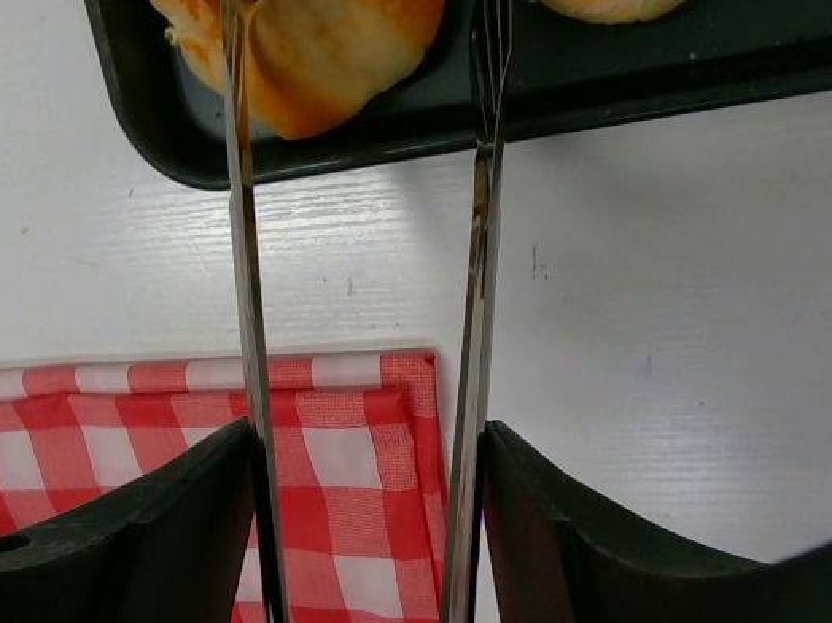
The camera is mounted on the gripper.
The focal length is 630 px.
Along the tool axis, the bread seen at (x=331, y=38) sits beyond the tool tip by 10.9 centimeters.
Compared with the jaws, the bread seen at (x=331, y=38) is off to the left.
